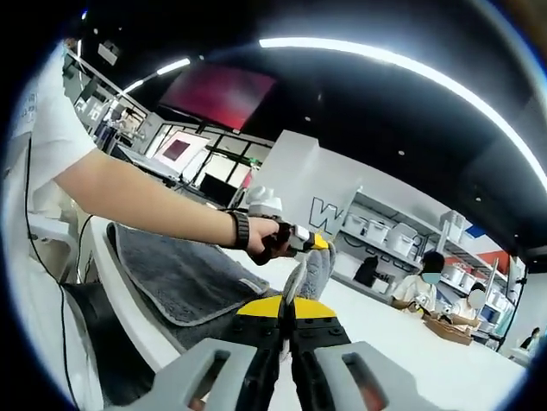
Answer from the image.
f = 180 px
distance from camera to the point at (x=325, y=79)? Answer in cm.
187.8 cm
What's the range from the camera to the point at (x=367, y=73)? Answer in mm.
1467 mm
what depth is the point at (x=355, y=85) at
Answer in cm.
172.4 cm
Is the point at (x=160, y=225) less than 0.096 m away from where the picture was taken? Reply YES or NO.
NO
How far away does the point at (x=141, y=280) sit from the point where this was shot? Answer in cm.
17.9 cm
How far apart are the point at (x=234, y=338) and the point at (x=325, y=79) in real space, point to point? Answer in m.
2.583 m
